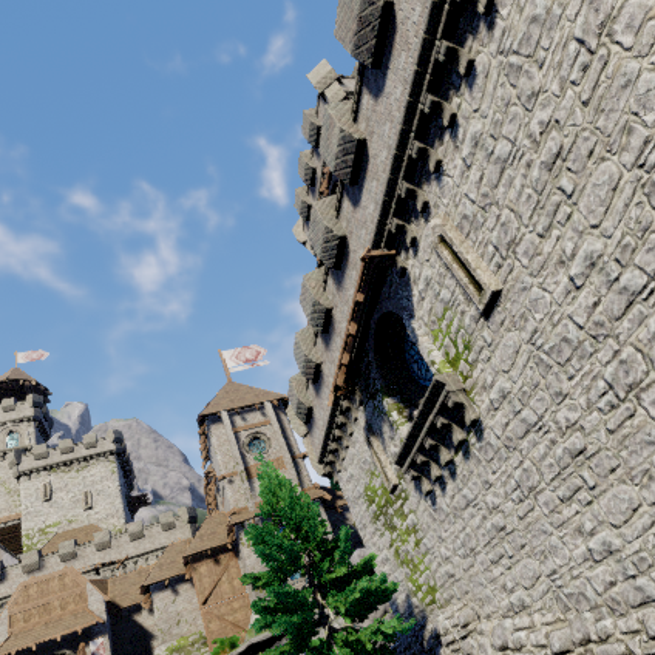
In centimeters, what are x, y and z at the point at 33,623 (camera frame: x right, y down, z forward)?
(-1884, 1933, 3298)

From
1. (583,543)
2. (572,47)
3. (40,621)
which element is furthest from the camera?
(40,621)

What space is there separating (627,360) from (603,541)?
3390 millimetres

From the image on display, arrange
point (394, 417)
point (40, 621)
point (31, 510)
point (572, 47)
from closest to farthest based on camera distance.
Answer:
point (572, 47), point (394, 417), point (40, 621), point (31, 510)

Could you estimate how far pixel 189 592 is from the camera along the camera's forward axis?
35105 millimetres

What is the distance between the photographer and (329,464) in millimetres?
21990

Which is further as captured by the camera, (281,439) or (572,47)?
(281,439)

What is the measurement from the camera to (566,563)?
8826 mm

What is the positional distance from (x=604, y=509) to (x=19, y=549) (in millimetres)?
67287

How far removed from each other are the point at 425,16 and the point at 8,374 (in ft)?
255

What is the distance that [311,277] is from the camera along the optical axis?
1848cm

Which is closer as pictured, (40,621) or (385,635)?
(385,635)

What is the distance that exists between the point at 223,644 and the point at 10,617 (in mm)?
14806

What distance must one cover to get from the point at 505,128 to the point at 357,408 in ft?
37.2

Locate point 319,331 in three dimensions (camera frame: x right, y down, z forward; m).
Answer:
(-0.20, 0.22, 18.44)

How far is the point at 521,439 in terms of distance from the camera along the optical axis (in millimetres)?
9648

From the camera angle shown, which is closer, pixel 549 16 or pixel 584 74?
pixel 584 74

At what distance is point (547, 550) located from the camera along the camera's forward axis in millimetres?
9282

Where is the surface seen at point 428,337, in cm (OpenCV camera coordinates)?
(267, 30, 1258)

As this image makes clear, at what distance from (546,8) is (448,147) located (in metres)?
3.17

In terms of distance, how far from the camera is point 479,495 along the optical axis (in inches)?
446

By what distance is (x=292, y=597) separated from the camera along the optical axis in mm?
12669

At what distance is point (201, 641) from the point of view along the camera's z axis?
32.6 m
